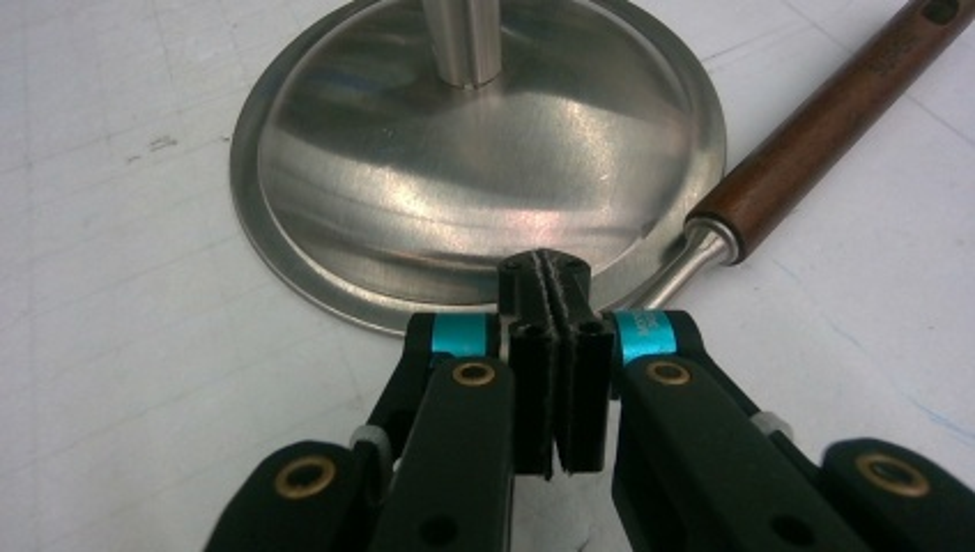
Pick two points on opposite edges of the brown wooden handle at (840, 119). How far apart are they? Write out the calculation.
Physical span ≈ 1.6 cm
Edges: (815, 94), (857, 136)
Span in pixels = √((857 − 815)² + (136 − 94)²) = 59 px
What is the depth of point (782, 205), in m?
0.121
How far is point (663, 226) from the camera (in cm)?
12.9
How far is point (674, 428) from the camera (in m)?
0.057
